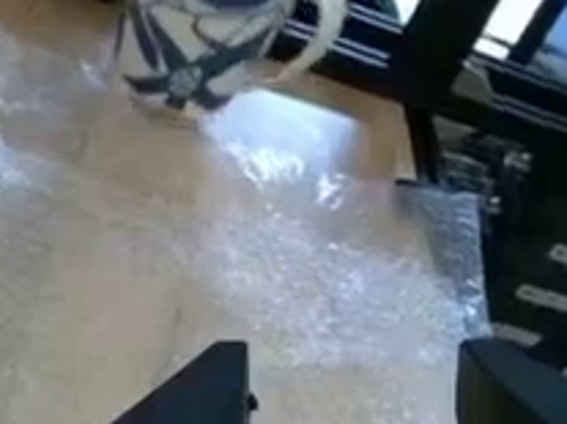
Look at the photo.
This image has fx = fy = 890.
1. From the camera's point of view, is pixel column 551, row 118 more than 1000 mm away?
no
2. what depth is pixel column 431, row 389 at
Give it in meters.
0.382 m
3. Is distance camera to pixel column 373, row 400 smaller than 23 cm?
no
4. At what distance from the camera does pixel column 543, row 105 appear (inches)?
24.7 in
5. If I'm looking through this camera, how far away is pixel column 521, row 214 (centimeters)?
63.4 cm
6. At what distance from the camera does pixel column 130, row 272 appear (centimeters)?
36.7 cm
